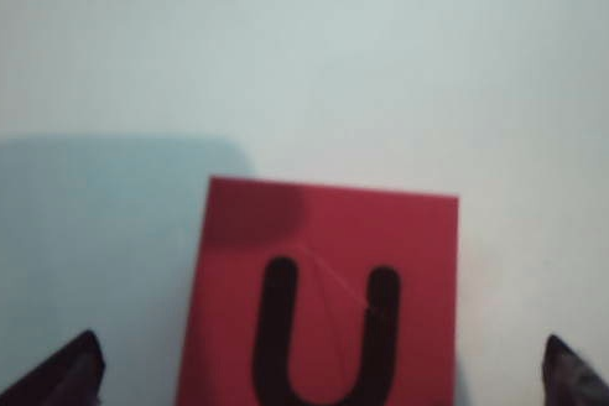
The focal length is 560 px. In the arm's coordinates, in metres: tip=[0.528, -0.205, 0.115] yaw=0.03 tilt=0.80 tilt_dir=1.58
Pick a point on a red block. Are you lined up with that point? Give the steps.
Red block: pixel (321, 307)
Going straight down, the gripper lands at: (322, 350)
Error right in the picture: about -0.001 m
Error up in the picture: about 0.008 m
Picture right, in the arm's axes = (cos(yaw), sin(yaw)) = (cos(0.03), sin(0.03)) = (1.000, 0.030)
Picture up, in the arm's axes = (-sin(yaw), cos(yaw)) = (-0.030, 1.000)
Move = error right * picture right + error up * picture up = -0.001 * (1.000, 0.030) + 0.008 * (-0.030, 1.000) = (-0.001, 0.008) m
New position = tip + move = (0.528, -0.205) + (-0.001, 0.008) = (0.527, -0.197) m
Distance to move = sqrt((-0.001)^2 + 0.008^2) = 0.008 m
Lined up (within 0.02 m)? 0.008 < 0.02, so yes
